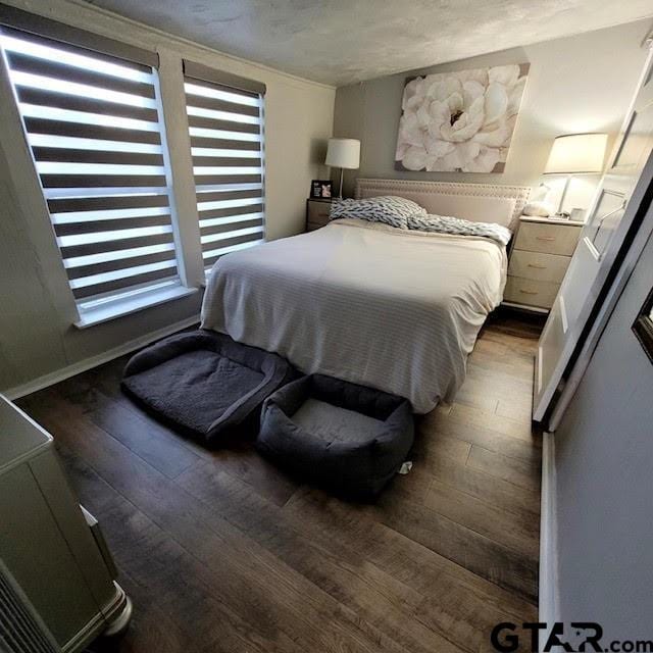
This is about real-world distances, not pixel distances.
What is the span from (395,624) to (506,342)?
2213 millimetres

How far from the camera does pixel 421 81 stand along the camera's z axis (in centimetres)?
312

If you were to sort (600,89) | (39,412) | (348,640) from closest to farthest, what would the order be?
(348,640), (39,412), (600,89)

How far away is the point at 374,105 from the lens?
346 cm

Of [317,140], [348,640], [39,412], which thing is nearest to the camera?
[348,640]

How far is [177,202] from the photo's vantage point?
95.6 inches

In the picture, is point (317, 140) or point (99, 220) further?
point (317, 140)

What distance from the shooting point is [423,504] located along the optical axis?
1348 mm

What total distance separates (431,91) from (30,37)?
9.76 feet

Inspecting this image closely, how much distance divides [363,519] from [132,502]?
93cm

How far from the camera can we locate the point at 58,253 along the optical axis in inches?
74.5

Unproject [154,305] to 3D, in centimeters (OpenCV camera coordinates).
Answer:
(-126, -15, 242)

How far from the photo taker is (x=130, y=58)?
1.91 metres

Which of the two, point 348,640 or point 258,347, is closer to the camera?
point 348,640

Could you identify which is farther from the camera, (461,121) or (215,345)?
(461,121)

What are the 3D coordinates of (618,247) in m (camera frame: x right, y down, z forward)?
(1.18, -0.32, 1.32)

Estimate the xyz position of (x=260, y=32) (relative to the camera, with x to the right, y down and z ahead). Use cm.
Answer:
(-43, -194, 217)

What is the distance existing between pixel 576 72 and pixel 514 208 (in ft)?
3.44

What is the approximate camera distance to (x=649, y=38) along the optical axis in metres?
2.29

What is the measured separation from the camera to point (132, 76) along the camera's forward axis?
6.60 ft

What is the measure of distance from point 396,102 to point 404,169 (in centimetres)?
64

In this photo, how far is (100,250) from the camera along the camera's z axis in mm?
2111

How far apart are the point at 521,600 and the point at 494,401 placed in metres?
1.08
